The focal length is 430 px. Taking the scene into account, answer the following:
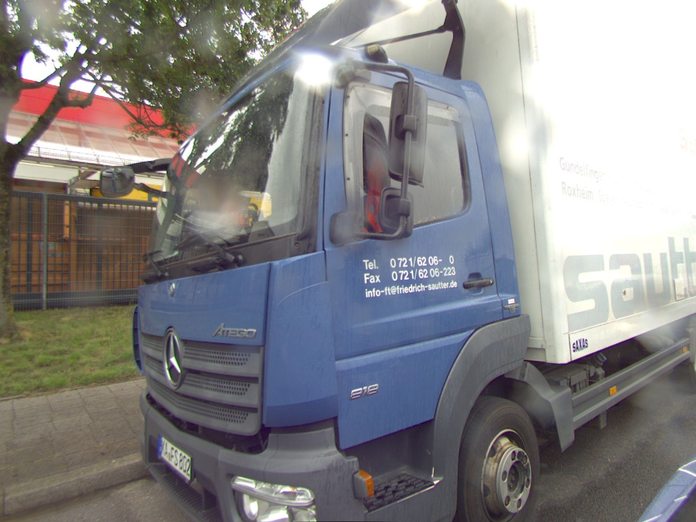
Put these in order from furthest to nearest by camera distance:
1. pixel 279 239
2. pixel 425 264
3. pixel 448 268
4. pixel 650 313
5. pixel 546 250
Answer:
pixel 650 313, pixel 546 250, pixel 448 268, pixel 425 264, pixel 279 239

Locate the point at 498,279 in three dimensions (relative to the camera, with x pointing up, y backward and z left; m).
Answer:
(-0.10, -2.41, -0.84)

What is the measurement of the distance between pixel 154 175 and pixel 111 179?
31cm

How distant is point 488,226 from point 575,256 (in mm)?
708

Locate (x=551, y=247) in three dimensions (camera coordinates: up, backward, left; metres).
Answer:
(0.08, -2.59, -1.22)

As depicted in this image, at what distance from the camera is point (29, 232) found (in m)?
8.98

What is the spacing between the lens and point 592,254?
2.85 meters

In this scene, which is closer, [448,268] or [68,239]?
[448,268]

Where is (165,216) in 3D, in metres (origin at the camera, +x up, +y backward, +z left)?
(0.33, -3.33, 1.41)

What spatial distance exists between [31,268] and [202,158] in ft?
29.4

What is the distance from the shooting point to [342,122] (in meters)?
2.00

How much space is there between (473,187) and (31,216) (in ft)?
34.6

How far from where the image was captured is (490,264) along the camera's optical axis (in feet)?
7.71

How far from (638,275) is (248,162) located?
3.28 m

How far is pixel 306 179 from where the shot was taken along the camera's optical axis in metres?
1.72

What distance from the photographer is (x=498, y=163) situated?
100 inches

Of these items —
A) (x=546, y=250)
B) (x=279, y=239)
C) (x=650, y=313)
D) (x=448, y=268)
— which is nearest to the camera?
(x=279, y=239)

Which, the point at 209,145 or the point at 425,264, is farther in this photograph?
the point at 209,145

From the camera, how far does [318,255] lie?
1.72 meters

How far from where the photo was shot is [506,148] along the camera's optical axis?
2.77 m

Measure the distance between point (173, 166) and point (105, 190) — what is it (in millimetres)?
485

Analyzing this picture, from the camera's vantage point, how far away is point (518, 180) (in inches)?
107

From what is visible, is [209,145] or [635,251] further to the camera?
[635,251]
